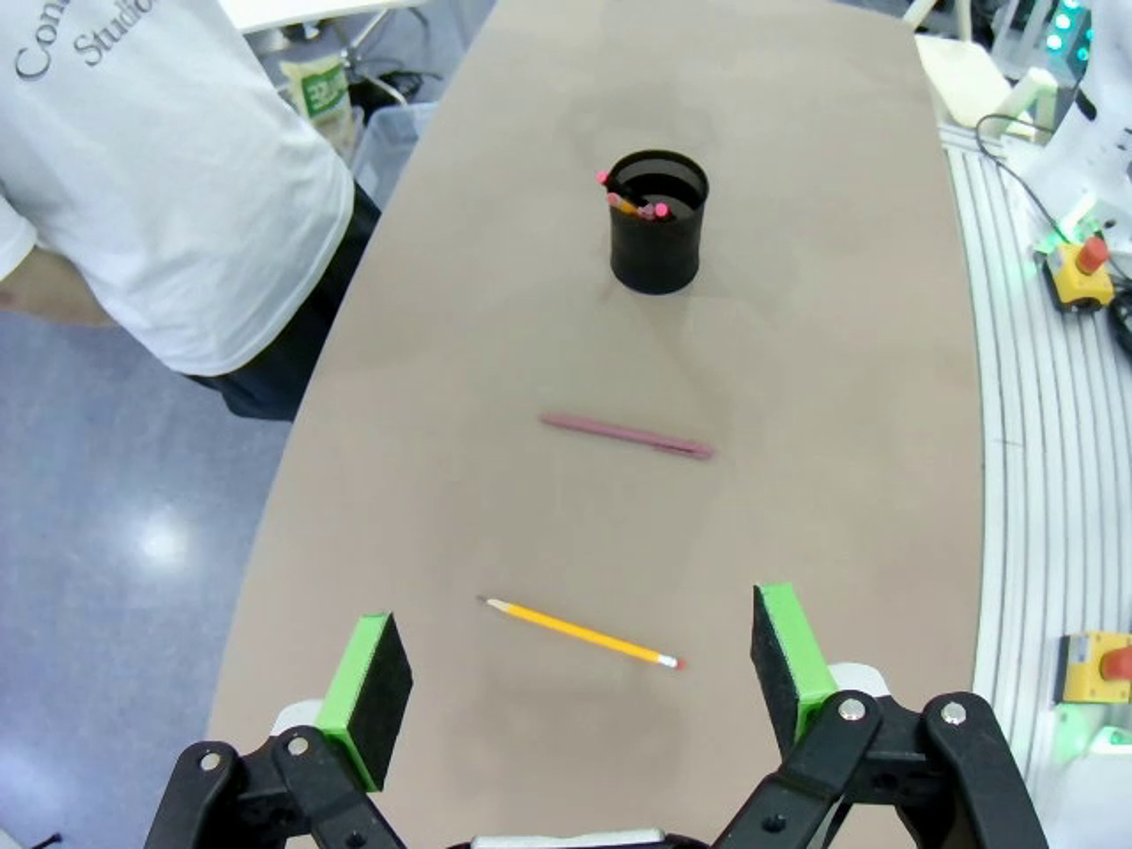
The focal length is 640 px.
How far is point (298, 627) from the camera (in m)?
0.480
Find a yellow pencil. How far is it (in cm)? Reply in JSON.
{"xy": [508, 609], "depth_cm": 46.8}
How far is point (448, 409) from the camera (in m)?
0.538
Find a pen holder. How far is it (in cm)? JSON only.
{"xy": [655, 260], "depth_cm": 51.6}
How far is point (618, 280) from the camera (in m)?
0.571
